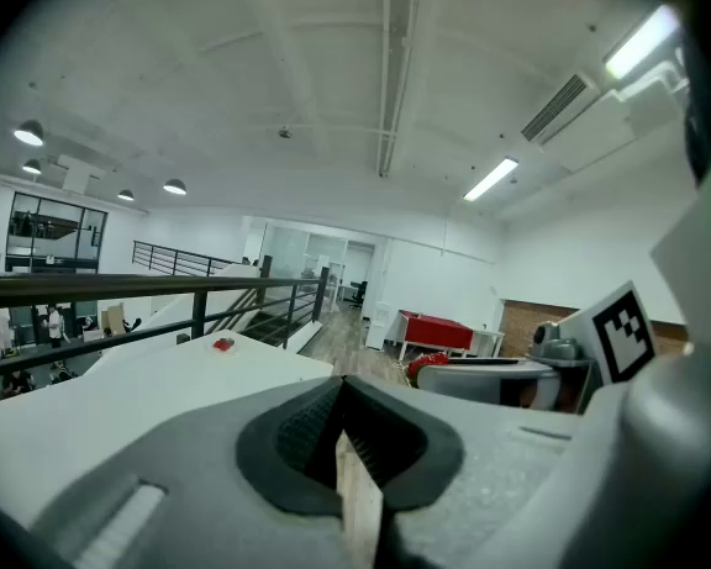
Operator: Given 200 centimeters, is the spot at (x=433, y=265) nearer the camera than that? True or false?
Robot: false
